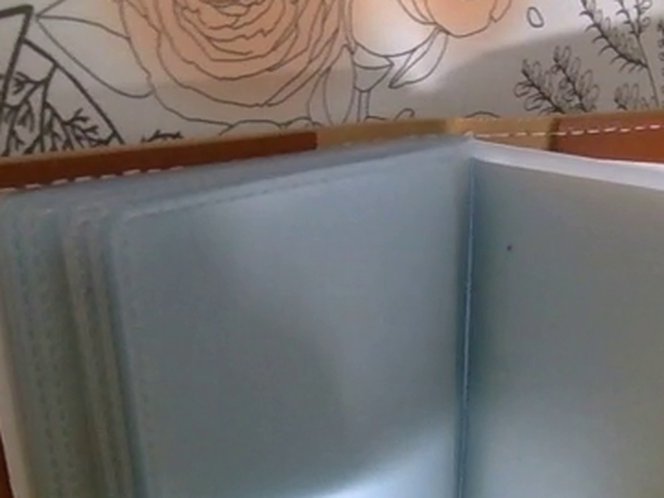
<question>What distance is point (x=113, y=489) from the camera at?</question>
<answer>Measured from the camera, point (x=113, y=489) is 3.4 inches away.</answer>
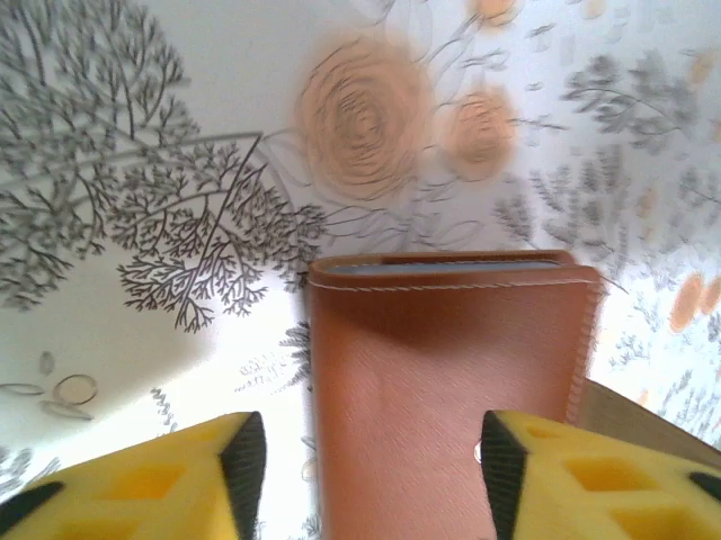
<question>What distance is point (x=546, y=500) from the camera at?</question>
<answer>Measured from the camera, point (x=546, y=500) is 2.4 inches away.</answer>
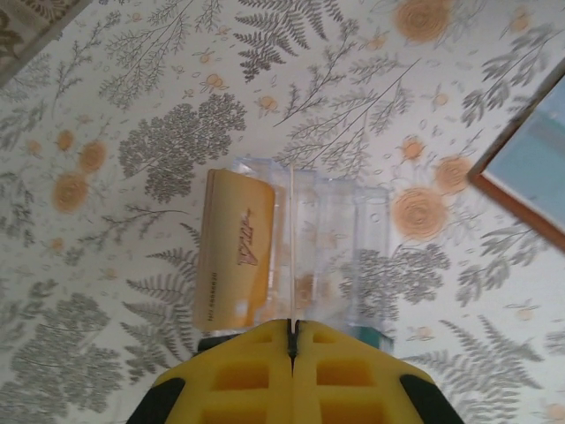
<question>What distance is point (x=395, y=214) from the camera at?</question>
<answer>Measured from the camera, point (x=395, y=214) is 11.0 inches away.</answer>
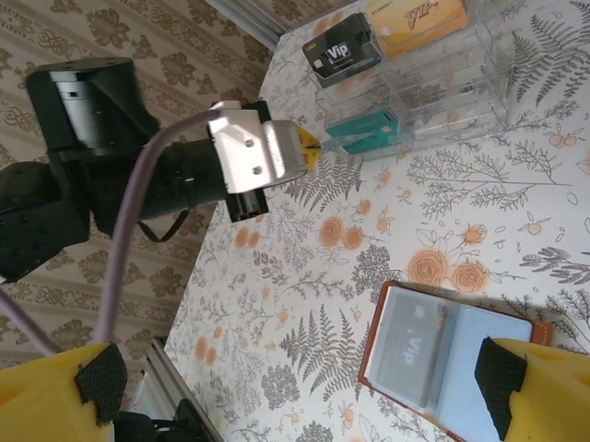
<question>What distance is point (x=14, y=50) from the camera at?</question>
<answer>Measured from the camera, point (x=14, y=50) is 22.5 inches away.</answer>
